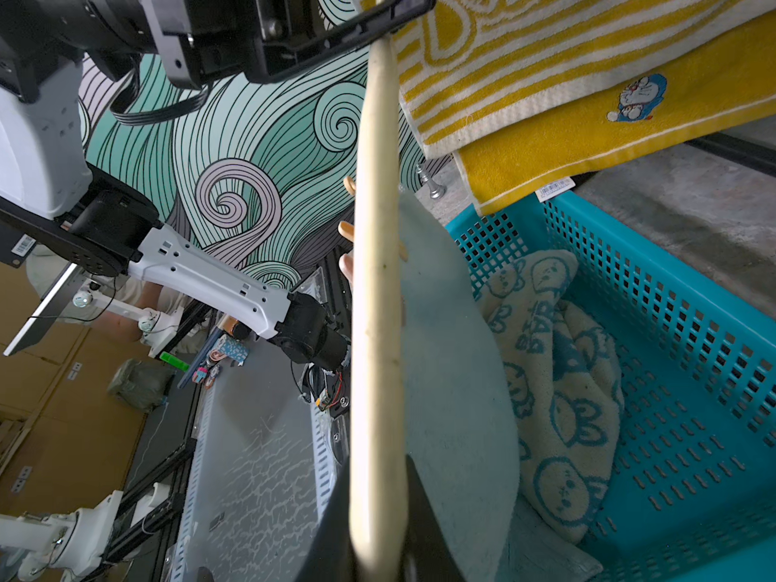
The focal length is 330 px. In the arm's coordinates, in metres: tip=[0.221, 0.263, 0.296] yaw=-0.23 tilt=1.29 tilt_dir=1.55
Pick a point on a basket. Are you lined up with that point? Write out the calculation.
Basket: at (713, 510)
Where the gripper would land if lowered straight down: (578, 572)
Gap right in the image ≈ 0.104 m
Gap up in the image ≈ 0.029 m
Image right, in the arm's axes = (cos(yaw), sin(yaw)) = (cos(-0.23), sin(-0.23)) = (0.974, -0.228)
Image up, in the arm's axes = (-sin(yaw), cos(yaw)) = (0.228, 0.974)
Move = gap right × image right + gap up × image up = 0.104 × (0.974, -0.228) + 0.029 × (0.228, 0.974) = (0.108, 0.005) m
Goal = tip + move = (0.221, 0.263) + (0.108, 0.005) = (0.329, 0.268) m
Length of the move = √(0.108² + 0.005²) = 0.108 m
Lined up (within 0.02 m)? 0.108 ≥ 0.02, so no
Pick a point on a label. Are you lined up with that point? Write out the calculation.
Label: at (554, 188)
Where the gripper would land if lowered straight down: (578, 572)
Gap right in the image ≈ 0.110 m, after correcting for the viewing angle (in raw pixels, the point is left of the landing spot)
Gap up in the image ≈ 0.280 m
Image right, in the arm's axes = (cos(yaw), sin(yaw)) = (cos(-0.23), sin(-0.23)) = (0.974, -0.228)
Image up, in the arm's axes = (-sin(yaw), cos(yaw)) = (0.228, 0.974)
Move = gap right × image right + gap up × image up = 0.110 × (0.974, -0.228) + 0.280 × (0.228, 0.974) = (0.171, 0.248) m
Goal = tip + move = (0.221, 0.263) + (0.171, 0.248) = (0.392, 0.511) m
Length of the move = √(0.171² + 0.248²) = 0.301 m
Lined up (within 0.02 m)? 0.301 ≥ 0.02, so no
